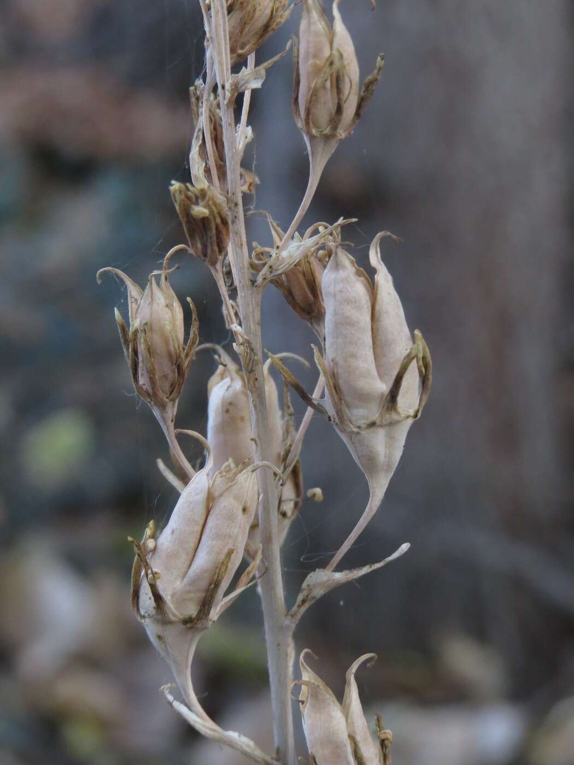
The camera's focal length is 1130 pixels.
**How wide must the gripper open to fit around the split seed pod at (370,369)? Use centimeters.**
Approximately 0.9 cm.

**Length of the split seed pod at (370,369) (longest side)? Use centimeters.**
That's around 2.8 cm.

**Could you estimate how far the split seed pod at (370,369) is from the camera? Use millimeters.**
Roughly 95 mm.

